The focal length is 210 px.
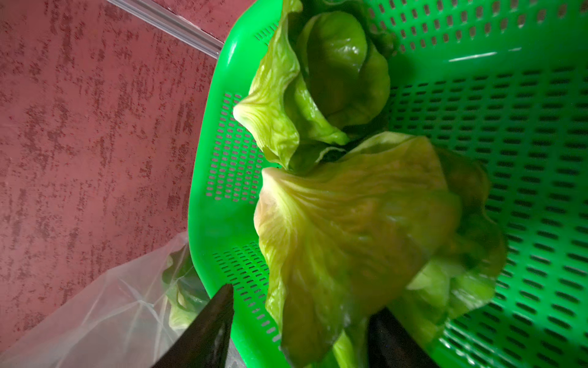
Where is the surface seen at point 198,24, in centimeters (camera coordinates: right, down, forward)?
(-22.9, -36.3, 51.7)

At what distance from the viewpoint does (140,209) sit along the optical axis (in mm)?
538

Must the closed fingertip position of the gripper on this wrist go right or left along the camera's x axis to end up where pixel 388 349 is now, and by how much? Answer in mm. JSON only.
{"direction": "right", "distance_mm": 27}

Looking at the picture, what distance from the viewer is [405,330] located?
62 millimetres

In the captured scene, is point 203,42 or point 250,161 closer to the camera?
point 250,161

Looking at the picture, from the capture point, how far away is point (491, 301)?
0.125 metres

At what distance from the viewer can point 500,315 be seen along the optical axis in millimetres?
122

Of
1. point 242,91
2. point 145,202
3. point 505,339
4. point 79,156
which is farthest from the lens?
point 145,202

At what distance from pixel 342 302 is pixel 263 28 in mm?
233

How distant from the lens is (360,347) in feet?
0.224

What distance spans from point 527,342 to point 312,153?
0.506 feet

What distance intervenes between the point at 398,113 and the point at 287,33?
115 mm

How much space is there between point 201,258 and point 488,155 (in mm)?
271

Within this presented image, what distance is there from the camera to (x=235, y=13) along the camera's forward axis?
442 mm

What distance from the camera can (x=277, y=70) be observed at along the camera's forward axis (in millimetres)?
118

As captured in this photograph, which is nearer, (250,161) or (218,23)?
(250,161)

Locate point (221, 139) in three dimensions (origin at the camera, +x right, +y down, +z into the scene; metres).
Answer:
(-0.090, -0.050, 0.271)

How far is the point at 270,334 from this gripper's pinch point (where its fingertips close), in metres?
0.083

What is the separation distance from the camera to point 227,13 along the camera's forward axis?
17.76 inches

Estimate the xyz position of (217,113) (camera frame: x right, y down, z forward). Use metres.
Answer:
(-0.093, -0.079, 0.264)

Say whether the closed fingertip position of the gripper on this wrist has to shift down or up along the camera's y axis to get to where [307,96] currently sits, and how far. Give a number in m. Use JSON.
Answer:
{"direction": "up", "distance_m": 0.093}

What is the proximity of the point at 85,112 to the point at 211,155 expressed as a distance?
39.6cm

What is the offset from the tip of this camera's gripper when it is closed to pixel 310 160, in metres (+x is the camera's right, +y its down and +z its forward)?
(0.011, -0.061, 0.027)

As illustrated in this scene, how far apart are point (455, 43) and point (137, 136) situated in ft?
2.011

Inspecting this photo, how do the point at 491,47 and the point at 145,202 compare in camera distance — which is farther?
the point at 145,202

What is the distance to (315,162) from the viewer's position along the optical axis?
0.121m

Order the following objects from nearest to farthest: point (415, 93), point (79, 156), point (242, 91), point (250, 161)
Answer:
1. point (415, 93)
2. point (242, 91)
3. point (250, 161)
4. point (79, 156)
